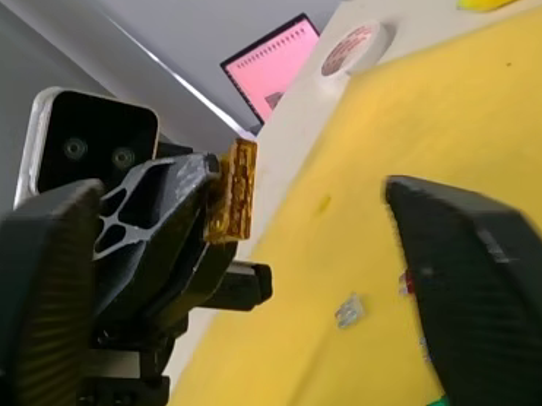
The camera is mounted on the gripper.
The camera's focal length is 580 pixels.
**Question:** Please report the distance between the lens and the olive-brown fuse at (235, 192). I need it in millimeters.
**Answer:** I'd say 115 mm.

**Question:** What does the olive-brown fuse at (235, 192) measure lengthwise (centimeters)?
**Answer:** About 2.1 cm, I think.

